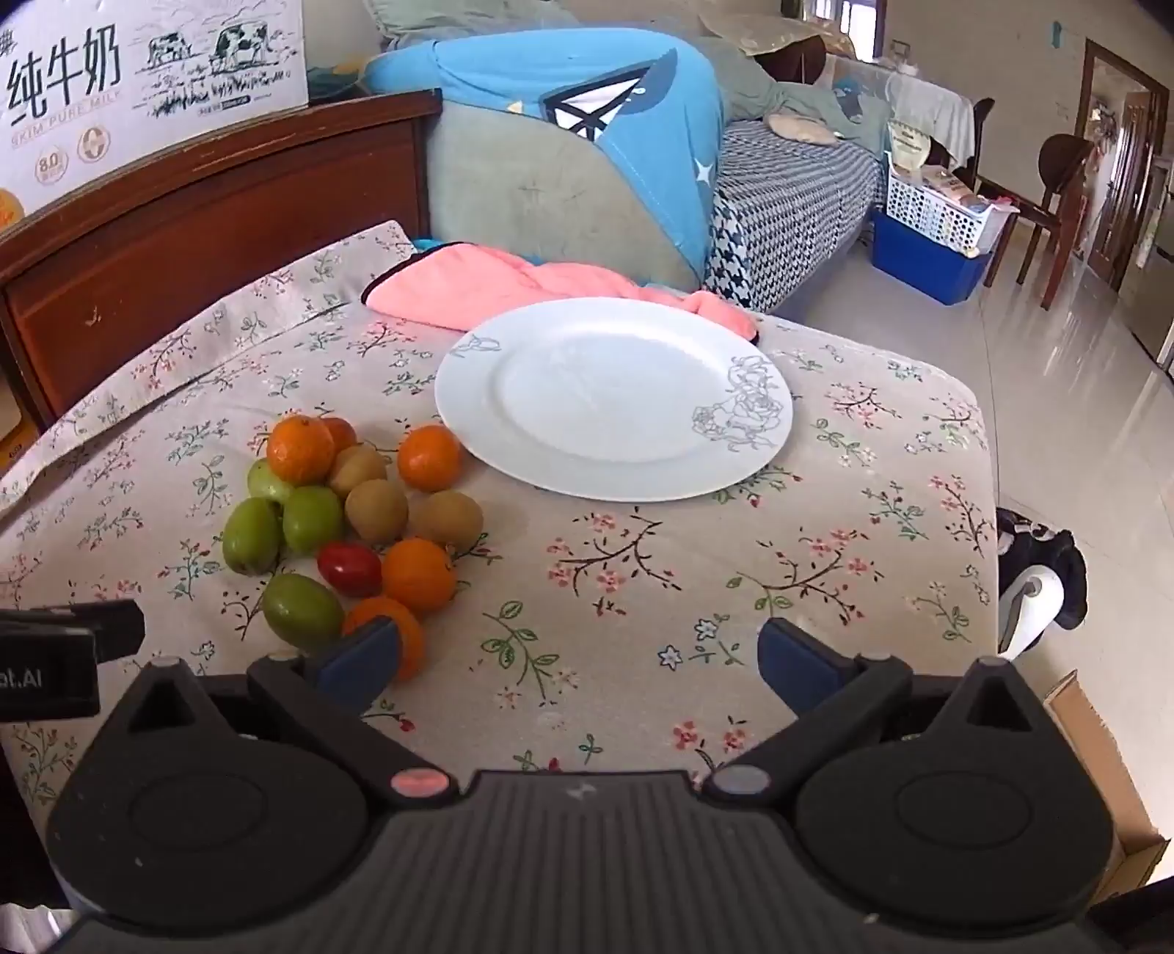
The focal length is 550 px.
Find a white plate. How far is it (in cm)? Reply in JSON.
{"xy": [601, 398], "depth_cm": 30.9}
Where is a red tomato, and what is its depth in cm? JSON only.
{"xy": [352, 568], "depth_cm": 20.5}
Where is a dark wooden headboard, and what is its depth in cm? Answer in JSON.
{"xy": [226, 203], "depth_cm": 33.6}
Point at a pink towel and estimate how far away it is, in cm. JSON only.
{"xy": [454, 286], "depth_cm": 38.5}
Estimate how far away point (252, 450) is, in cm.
27.8
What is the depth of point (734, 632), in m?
0.206
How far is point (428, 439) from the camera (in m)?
0.249
